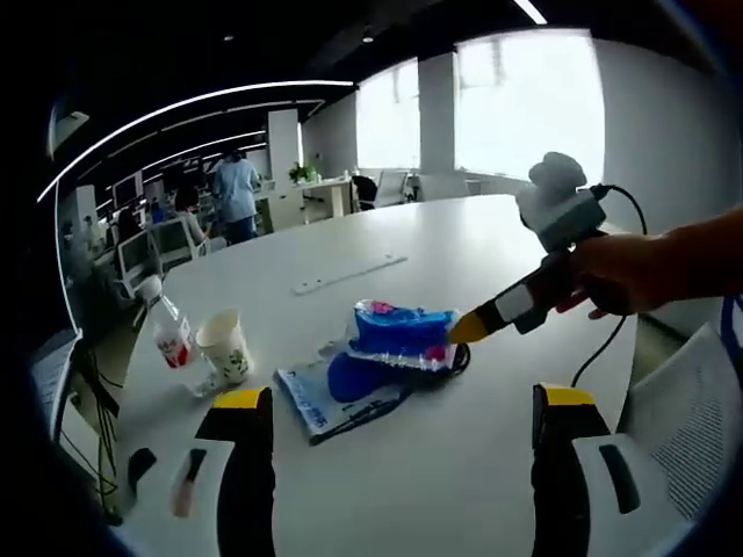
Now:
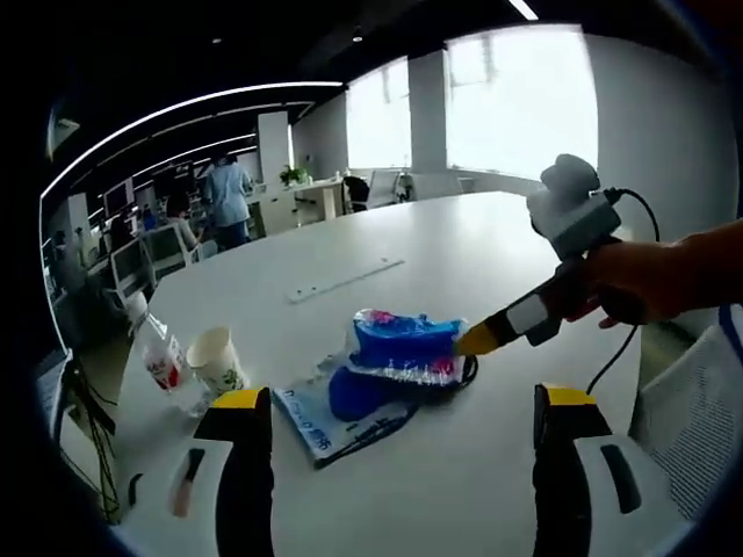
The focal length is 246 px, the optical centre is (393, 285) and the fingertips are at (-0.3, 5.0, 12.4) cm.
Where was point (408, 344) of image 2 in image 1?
[404, 332]
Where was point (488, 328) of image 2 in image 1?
[478, 317]
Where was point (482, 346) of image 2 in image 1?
[472, 334]
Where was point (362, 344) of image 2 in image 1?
[361, 331]
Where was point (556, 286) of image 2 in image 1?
[542, 276]
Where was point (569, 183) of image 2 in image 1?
[556, 179]
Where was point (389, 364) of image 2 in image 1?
[385, 350]
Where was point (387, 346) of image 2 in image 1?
[384, 333]
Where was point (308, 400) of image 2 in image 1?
[308, 383]
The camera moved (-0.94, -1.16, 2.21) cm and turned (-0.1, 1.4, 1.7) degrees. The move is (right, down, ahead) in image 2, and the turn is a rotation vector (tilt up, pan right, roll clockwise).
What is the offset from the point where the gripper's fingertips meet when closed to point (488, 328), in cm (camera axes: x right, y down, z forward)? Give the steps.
Match in image 1: (478, 317)
Lens distortion: too large to triangulate
Depth by eye ~ 18.3 cm
Right of the camera ~ 7.5 cm
Down from the camera ~ 3.4 cm
From the fingertips = (right, down, depth) - fingertips = (7.5, 3.4, 18.3) - (-0.3, 5.0, 12.4) = (7.8, -1.6, 5.9) cm
Between the fingers? no
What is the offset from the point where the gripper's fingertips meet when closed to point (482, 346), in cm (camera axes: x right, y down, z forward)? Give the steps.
Match in image 1: (472, 334)
Lens distortion: too large to triangulate
Depth by eye ~ 19.0 cm
Right of the camera ~ 7.3 cm
Down from the camera ~ 5.0 cm
From the fingertips = (right, down, depth) - fingertips = (7.3, 5.0, 19.0) - (-0.3, 5.0, 12.4) = (7.6, 0.0, 6.6) cm
Between the fingers? no
